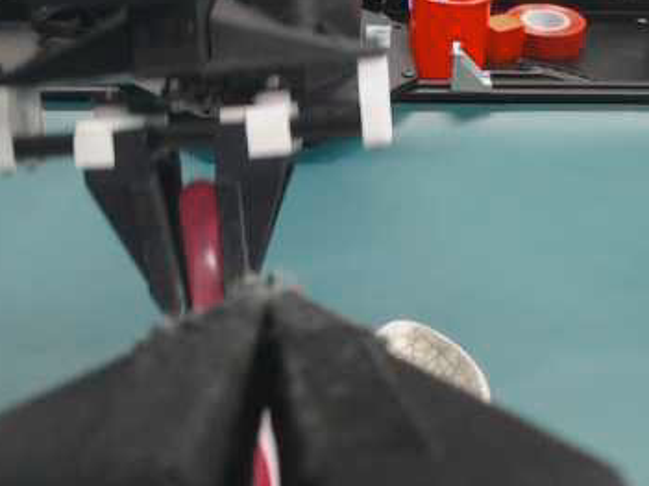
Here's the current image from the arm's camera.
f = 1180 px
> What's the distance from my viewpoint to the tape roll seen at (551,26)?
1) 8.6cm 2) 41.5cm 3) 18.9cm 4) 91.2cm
4
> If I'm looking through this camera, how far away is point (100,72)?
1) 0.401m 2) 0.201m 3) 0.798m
1
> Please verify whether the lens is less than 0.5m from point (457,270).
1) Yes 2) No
2
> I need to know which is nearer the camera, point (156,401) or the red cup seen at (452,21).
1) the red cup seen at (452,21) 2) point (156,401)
2
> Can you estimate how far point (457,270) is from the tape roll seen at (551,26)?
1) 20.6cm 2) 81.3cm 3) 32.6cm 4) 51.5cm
3
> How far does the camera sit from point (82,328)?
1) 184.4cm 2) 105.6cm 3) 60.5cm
3
